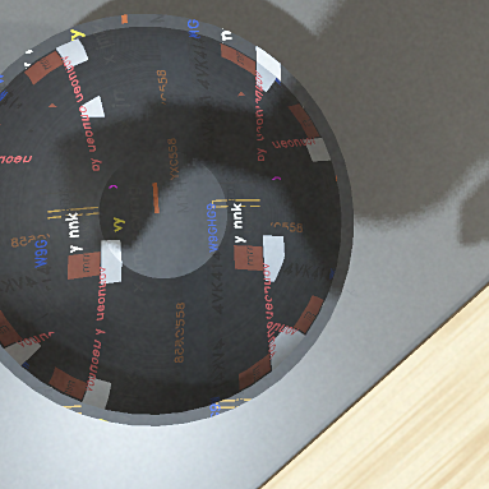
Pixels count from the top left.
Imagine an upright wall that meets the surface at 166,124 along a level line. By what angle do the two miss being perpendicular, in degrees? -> 40
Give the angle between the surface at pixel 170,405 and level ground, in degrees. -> 76
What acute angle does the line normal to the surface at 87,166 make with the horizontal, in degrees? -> 51
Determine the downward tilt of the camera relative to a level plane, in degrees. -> 83
